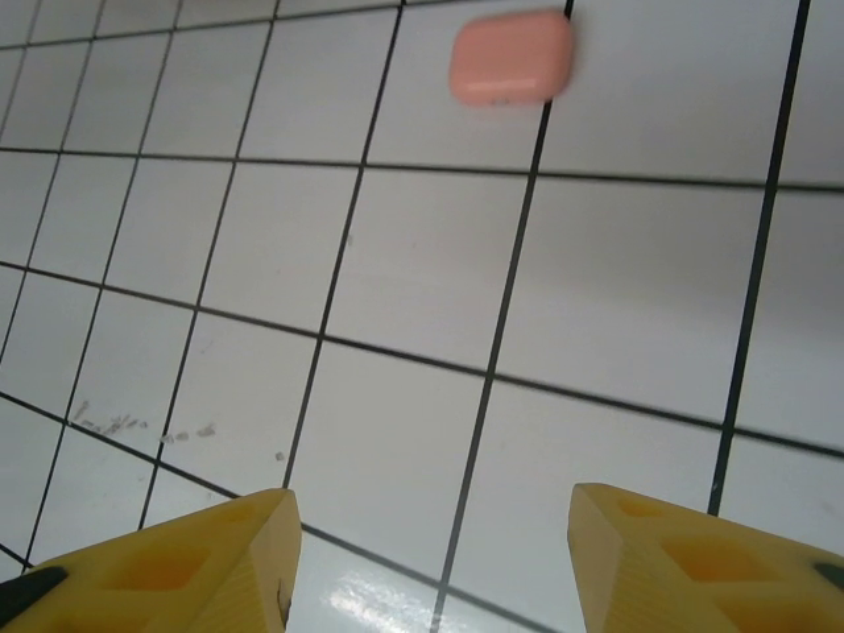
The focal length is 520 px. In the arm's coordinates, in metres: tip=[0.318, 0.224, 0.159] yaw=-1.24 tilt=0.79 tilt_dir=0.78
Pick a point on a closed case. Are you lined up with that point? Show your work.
Closed case: pixel (513, 54)
Going straight down, the gripper lands at: (571, 472)
Gap right in the image ≈ -0.006 m
Gap up in the image ≈ 0.192 m
Image right, in the arm's axes = (cos(yaw), sin(yaw)) = (cos(-1.24), sin(-1.24)) = (0.325, -0.946)
Image up, in the arm's axes = (-sin(yaw), cos(yaw)) = (0.946, 0.325)
Move = gap right × image right + gap up × image up = -0.006 × (0.325, -0.946) + 0.192 × (0.946, 0.325) = (0.180, 0.068) m
Target = tip + move = (0.318, 0.224) + (0.180, 0.068) = (0.498, 0.292) m
Distance to move = √(0.180² + 0.068²) = 0.192 m
Lined up (within 0.02 m)? 0.192 ≥ 0.02, so no
